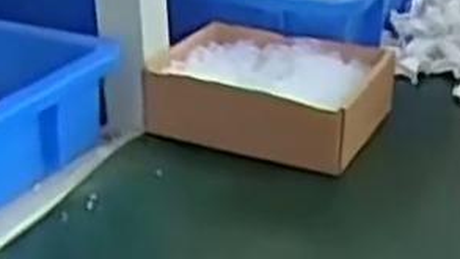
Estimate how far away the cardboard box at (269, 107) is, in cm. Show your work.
Edge pixels: (144, 69), (392, 107)
True span ≈ 20.3 cm
Apparent span = √((392 − 144)² + (107 − 69)²) = 251 px
Focal length ≈ 980 px
Distance = focal length × true span ÷ apparent span = 980 × 20.3 ÷ 251 = 79.3 cm
